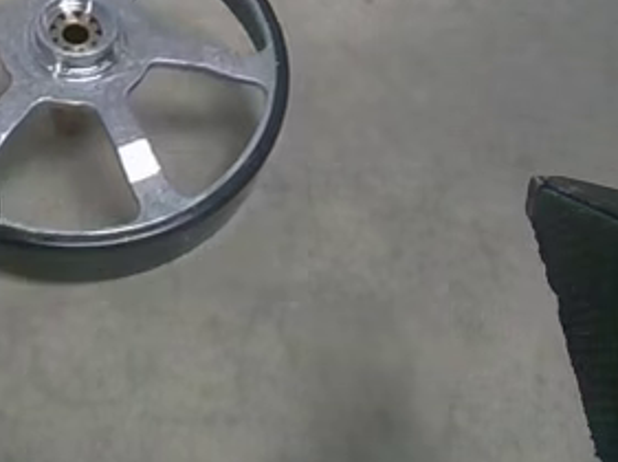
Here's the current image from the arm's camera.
Q1. In this image, is point column 67, row 201 over 0.12 metres away from the camera? Write 1 for yes and 0 for no.
A1. 1

Q2. Which one is closer up, point column 603, row 339 or point column 177, row 150?
A2. point column 603, row 339

Q3. I need to know which of point column 403, row 7 and point column 95, row 287 is farther from the camera.
A3. point column 403, row 7

Q4. Could you work out the distance between point column 42, row 456 and point column 95, row 287? Measure in m. Round it.
A4. 0.03

Q5. Report the depth value at point column 113, row 20. Measure in m. Round it.
A5. 0.15

Q6. I'd like the distance from the camera to point column 42, row 456. Measure in m. Round it.
A6. 0.13

Q7. Measure the straight-line distance from point column 603, row 339 to point column 113, row 20. Measure in m. Round it.
A7. 0.09

